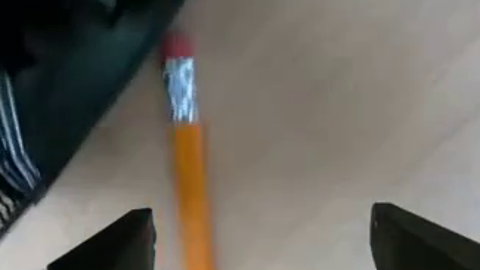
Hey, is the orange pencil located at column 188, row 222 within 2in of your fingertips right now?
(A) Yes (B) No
A
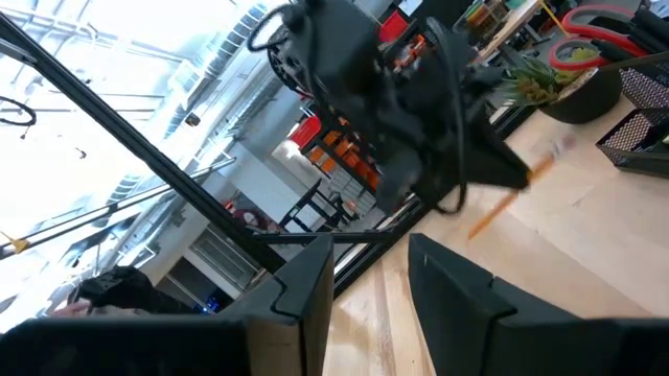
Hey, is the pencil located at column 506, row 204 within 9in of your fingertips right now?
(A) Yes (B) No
B
